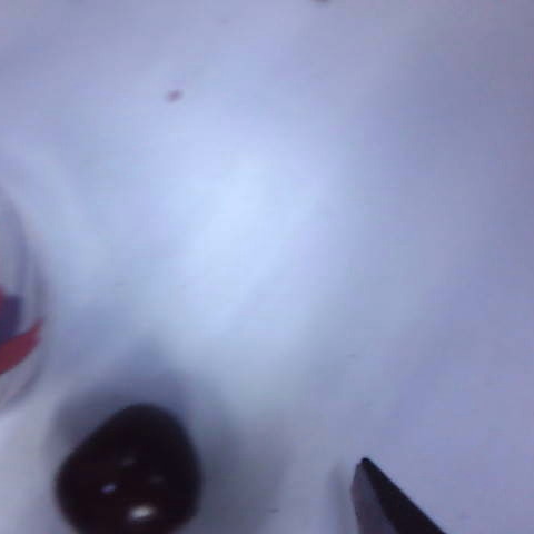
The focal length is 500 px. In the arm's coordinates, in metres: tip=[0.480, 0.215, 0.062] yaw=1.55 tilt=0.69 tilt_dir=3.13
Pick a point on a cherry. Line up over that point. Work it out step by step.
Cherry: at (128, 468)
Going straight down, the gripper lands at: (166, 453)
Gap right in the picture ≈ -0.007 m
Gap up in the picture ≈ -0.003 m
Picture right, in the arm's axes = (cos(yaw), sin(yaw)) = (cos(1.55), sin(1.55)) = (0.021, 1.000)
Picture up, in the arm's axes = (-sin(yaw), cos(yaw)) = (-1.000, 0.021)
Move = gap right × picture right + gap up × picture up = -0.007 × (0.021, 1.000) + (-0.003) × (-1.000, 0.021) = (0.003, -0.007) m
Target = tip + move = (0.480, 0.215) + (0.003, -0.007) = (0.483, 0.208) m
Distance to move = √(0.003² + (-0.007)²) = 0.008 m
Already lined up (within 0.02 m)? 0.008 < 0.02, so yes
